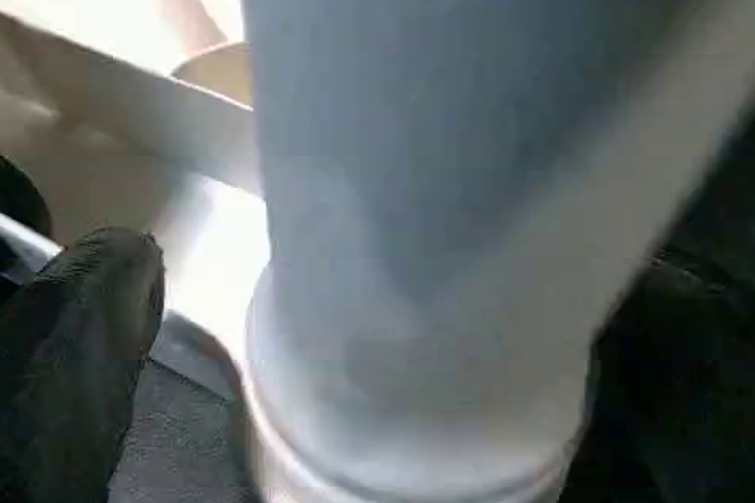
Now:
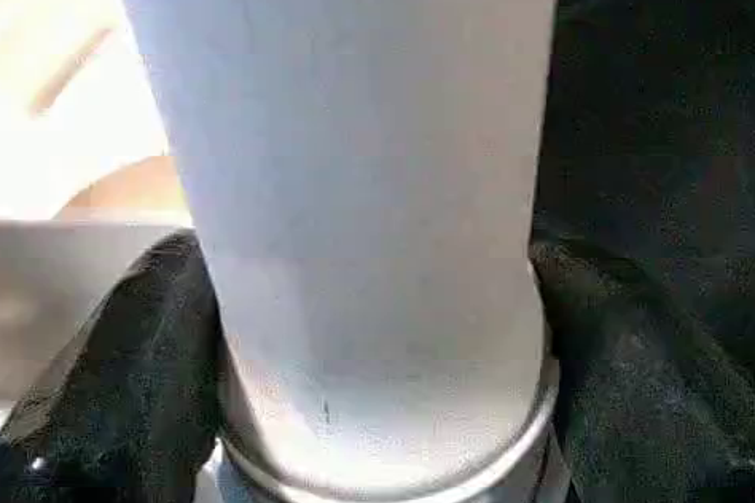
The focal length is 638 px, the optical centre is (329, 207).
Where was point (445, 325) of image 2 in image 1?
[508, 361]
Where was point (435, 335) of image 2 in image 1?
[497, 365]
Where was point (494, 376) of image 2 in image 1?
[534, 405]
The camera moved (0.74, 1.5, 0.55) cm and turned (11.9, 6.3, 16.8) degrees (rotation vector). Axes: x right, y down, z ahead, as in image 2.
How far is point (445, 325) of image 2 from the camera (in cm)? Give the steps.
Same point in image 1: (508, 361)
Lens distortion: small
With the camera's turn undone = (508, 361) rotated by (-11.9, -6.3, -16.8) degrees = (502, 450)
Disparity in y = 450 - 325 = 125 px
Pixels from centre = 450 - 207 = 243 px
Depth = (focal length * move down - pixels from centre * move ahead) / disparity = (638 * 1.5 - 243 * 0.55) / 125 = (957 - 133.65) / 125 = 823.35 / 125 = 6.6 cm
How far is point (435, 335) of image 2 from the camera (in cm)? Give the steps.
Same point in image 1: (497, 365)
Lens distortion: small
With the camera's turn undone = (497, 365) rotated by (-11.9, -6.3, -16.8) degrees = (493, 458)
Disparity in y = 458 - 335 = 123 px
Pixels from centre = 458 - 207 = 251 px
Depth = (focal length * move down - pixels from centre * move ahead) / disparity = (638 * 1.5 - 251 * 0.55) / 123 = (957 - 138.05) / 123 = 818.95 / 123 = 6.7 cm
